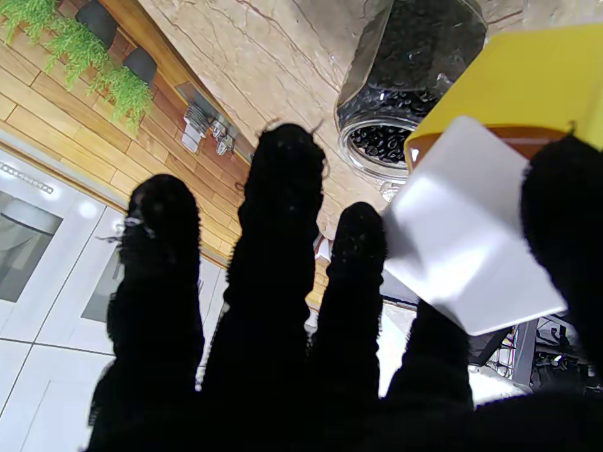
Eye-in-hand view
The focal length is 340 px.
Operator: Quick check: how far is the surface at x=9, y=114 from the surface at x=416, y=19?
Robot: The surface at x=416, y=19 lies at a distance from the surface at x=9, y=114 of about 47.8 cm.
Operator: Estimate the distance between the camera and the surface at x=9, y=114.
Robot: The surface at x=9, y=114 is at a depth of 41.9 cm.
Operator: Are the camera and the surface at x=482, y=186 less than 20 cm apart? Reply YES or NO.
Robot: YES.
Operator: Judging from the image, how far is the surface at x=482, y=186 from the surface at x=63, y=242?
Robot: The straight-line distance between the surface at x=482, y=186 and the surface at x=63, y=242 is 55.3 cm.
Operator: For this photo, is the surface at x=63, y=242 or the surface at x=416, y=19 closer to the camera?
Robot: Of the surface at x=63, y=242 and the surface at x=416, y=19, the one in front from the camera's view is the surface at x=416, y=19.
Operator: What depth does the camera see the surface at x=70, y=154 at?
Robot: In camera coordinates, the surface at x=70, y=154 has a depth of 48.3 cm.
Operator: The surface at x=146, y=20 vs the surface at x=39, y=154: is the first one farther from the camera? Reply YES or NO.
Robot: YES.
